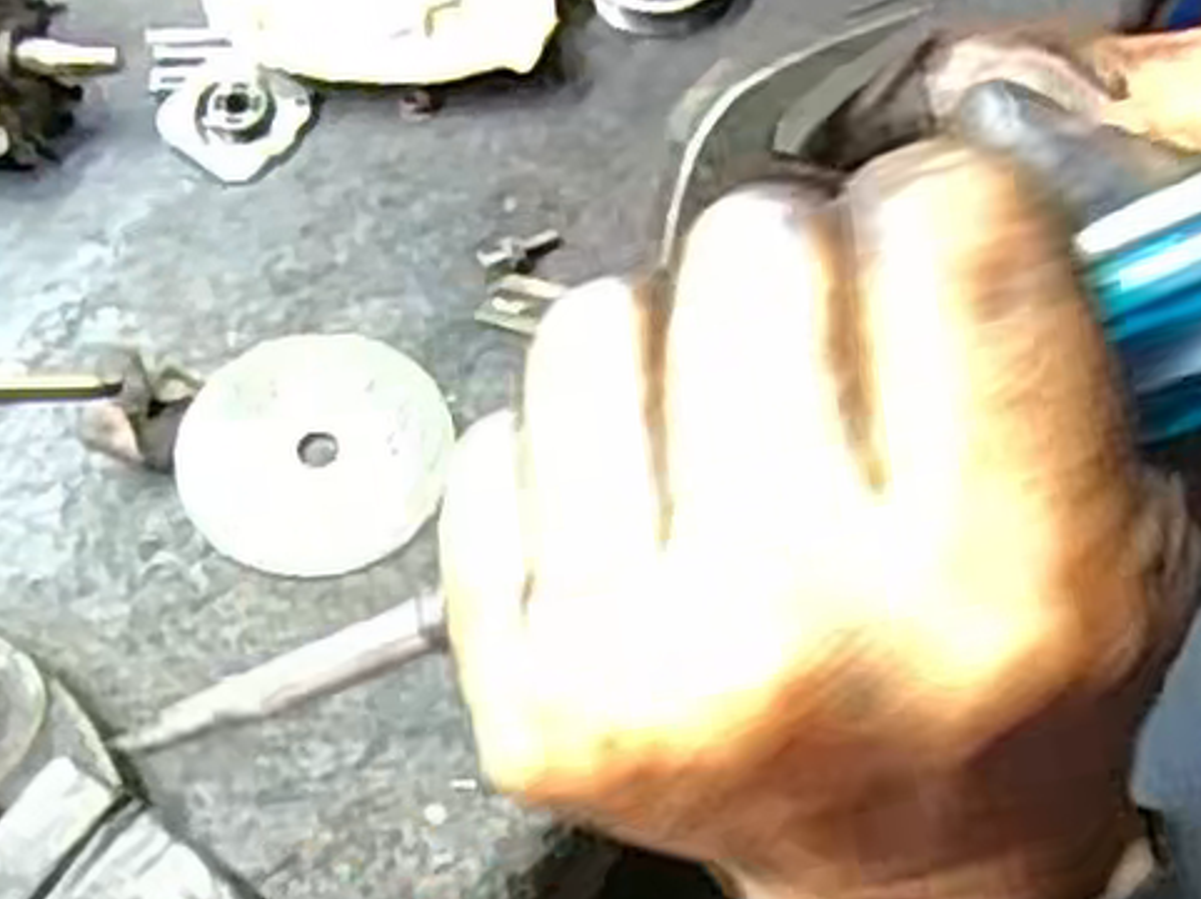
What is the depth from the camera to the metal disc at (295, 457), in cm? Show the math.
Opposite edges: (170, 459), (450, 457)
Real size across the line of sight ≈ 10.8 cm
Apparent size = √((450 − 170)² + (459 − 457)²) = 280 px
Focal length ≈ 1740 px
Distance = focal length × real size / apparent size = 1740 × 10.8 / 280 = 67.1 cm
